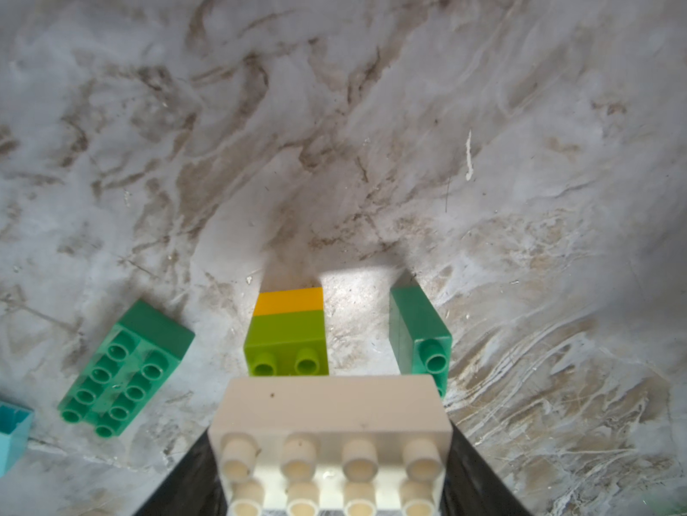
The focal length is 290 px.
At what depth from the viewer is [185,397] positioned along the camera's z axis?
0.527ft

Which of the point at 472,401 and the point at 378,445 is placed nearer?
the point at 378,445

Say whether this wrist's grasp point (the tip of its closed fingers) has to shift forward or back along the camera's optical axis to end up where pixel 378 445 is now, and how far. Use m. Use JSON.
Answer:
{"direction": "back", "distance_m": 0.020}

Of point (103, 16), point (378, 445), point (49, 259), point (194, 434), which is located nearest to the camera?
point (378, 445)

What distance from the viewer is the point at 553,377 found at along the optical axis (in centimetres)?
18.1

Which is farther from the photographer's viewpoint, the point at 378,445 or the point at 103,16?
the point at 103,16

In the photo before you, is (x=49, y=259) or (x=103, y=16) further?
(x=49, y=259)

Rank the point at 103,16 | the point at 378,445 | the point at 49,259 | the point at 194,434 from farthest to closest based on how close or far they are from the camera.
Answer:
the point at 194,434, the point at 49,259, the point at 103,16, the point at 378,445

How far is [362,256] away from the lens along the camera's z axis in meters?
0.139

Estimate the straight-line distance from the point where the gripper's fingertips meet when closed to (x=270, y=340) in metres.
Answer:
0.038

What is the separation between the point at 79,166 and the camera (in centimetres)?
11.2

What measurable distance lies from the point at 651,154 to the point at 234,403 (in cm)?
19.1

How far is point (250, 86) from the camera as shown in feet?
0.356

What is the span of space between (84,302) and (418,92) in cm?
17.4

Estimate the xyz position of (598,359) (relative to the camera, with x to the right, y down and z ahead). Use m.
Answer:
(0.152, 0.057, 0.178)

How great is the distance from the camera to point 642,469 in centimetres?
22.8

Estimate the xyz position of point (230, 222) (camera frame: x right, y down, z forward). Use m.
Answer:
(-0.050, -0.014, 0.126)

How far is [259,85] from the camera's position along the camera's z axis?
0.109 m

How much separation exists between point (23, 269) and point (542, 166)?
23.5cm

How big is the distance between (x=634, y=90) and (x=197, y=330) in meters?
0.215

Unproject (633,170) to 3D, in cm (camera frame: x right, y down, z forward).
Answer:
(12.9, -3.6, 13.5)

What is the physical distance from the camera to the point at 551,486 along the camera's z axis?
8.92 inches

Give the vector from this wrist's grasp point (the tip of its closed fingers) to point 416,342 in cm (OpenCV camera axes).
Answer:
(3.2, -2.3, 1.9)

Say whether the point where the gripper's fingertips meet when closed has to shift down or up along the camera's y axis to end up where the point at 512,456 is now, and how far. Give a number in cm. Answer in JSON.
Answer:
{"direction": "down", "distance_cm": 7.9}

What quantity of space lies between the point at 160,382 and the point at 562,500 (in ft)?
1.025

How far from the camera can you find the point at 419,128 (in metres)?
0.120

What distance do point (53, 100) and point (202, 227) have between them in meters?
0.064
